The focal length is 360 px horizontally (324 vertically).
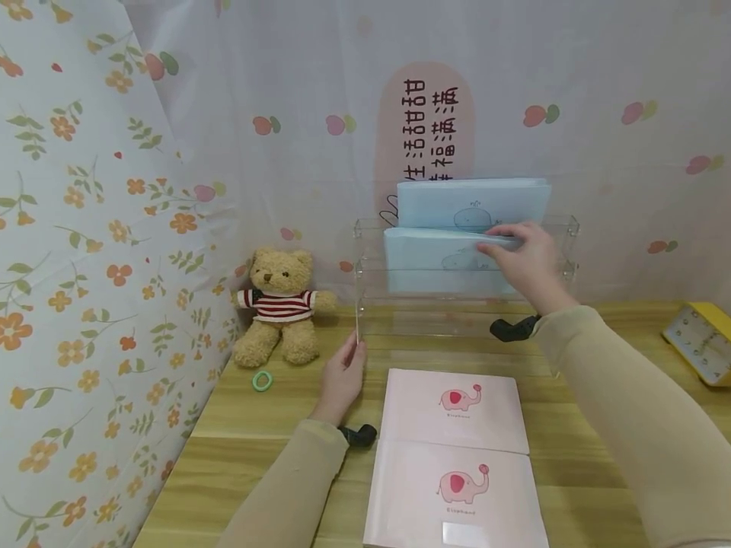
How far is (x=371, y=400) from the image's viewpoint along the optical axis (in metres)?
0.637

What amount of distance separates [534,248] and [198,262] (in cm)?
55.1

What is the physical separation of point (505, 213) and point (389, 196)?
0.661 feet

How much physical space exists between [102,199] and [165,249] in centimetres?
13.2

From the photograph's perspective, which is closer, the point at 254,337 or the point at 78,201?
the point at 78,201

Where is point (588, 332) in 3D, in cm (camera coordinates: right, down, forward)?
(24.8, 7.2, 39.1)

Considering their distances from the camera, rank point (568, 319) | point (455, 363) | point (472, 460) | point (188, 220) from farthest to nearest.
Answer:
1. point (455, 363)
2. point (188, 220)
3. point (472, 460)
4. point (568, 319)

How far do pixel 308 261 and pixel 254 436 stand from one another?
1.241 ft

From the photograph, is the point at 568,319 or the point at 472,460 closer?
the point at 568,319

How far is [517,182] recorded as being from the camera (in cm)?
54.1

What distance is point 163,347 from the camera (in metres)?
0.574

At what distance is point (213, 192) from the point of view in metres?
0.584

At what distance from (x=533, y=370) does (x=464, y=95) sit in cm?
52.7

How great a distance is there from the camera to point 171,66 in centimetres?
45.6

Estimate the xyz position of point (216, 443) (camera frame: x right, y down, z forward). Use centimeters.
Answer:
(-24.5, 30.9, 59.5)

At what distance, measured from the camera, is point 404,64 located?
49.1 centimetres

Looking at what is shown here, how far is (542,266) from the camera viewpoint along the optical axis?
18.29 inches

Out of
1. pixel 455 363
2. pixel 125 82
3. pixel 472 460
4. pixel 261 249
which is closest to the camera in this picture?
pixel 125 82

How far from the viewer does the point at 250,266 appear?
0.753 meters

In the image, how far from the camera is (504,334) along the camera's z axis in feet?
1.523

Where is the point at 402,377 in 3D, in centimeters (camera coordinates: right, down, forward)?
(6.8, 20.8, 64.5)

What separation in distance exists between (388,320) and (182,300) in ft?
1.321

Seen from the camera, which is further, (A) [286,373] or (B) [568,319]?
(A) [286,373]
